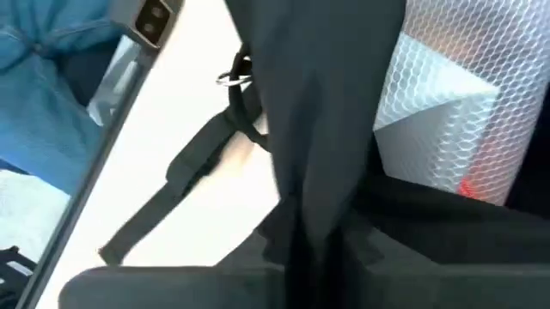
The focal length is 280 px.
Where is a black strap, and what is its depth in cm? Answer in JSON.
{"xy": [193, 163], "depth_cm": 27.8}
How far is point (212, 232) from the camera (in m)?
0.27
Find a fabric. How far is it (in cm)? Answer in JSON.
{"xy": [50, 134], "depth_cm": 54.9}
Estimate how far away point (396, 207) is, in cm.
12.4
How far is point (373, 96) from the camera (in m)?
0.08
